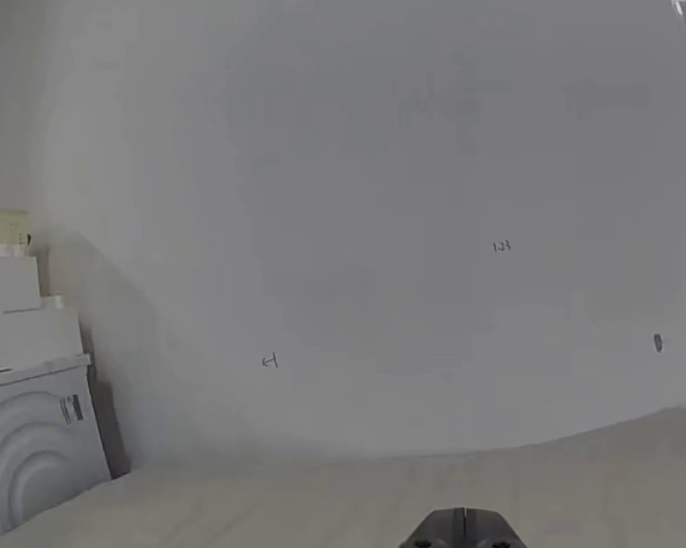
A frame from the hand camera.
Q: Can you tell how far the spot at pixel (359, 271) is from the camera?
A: About 123.5 cm from the camera.
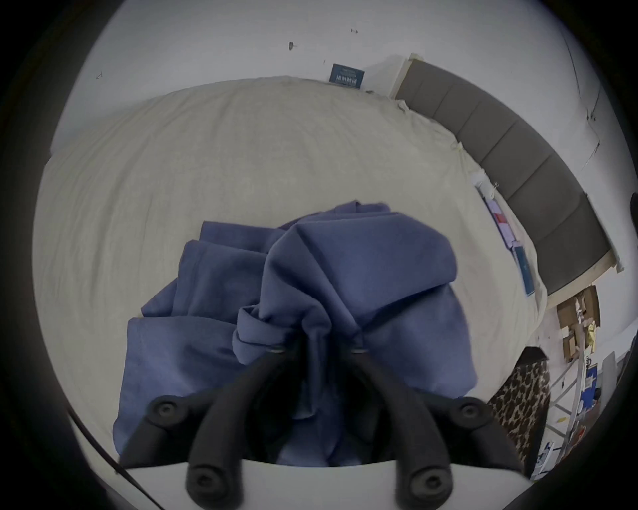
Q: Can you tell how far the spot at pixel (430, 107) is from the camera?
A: About 54.6 cm from the camera.
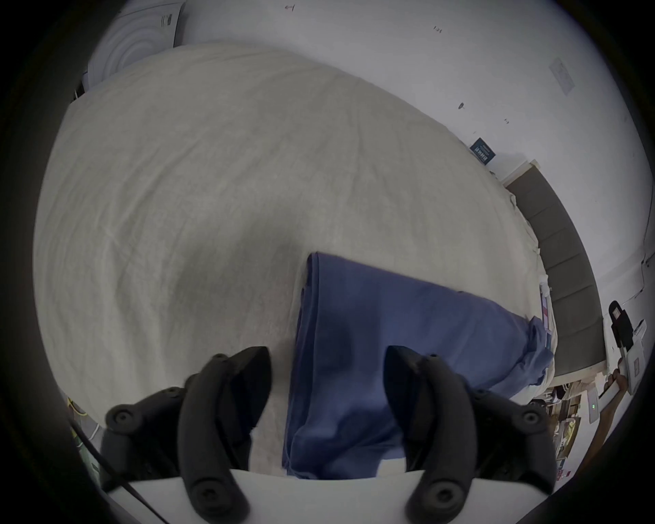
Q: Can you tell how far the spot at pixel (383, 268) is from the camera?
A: About 16.3 cm from the camera.
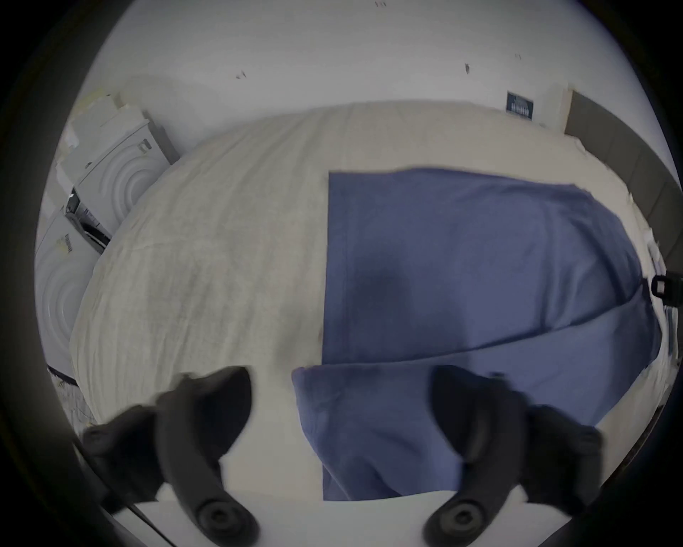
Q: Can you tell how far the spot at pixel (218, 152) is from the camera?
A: About 50.9 cm from the camera.
